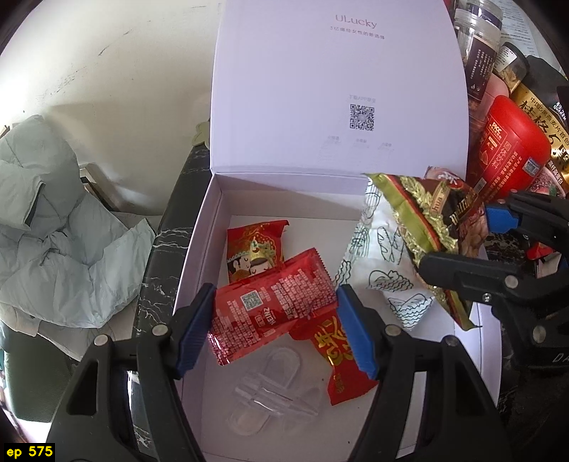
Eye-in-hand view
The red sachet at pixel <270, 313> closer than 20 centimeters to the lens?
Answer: yes
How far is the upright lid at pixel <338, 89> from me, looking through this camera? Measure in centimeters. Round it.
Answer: roughly 13 centimeters
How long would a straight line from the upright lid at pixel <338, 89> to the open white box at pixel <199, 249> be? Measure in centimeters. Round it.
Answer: roughly 15 centimeters
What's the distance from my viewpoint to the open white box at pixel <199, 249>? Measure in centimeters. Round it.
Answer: roughly 14 centimeters
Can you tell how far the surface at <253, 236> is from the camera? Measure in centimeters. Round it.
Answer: roughly 16 centimeters
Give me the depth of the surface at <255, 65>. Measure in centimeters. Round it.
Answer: roughly 13 centimeters
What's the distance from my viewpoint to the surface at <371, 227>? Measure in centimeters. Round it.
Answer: roughly 13 centimeters
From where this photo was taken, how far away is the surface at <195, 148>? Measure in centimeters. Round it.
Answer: roughly 27 centimeters
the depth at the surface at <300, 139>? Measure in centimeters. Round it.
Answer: roughly 15 centimeters
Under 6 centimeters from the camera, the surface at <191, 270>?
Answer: no
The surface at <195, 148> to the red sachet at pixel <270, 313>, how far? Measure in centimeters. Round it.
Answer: roughly 25 centimeters
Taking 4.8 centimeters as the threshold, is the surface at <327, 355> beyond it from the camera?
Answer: yes
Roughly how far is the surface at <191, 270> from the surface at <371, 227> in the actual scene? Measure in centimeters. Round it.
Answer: roughly 12 centimeters
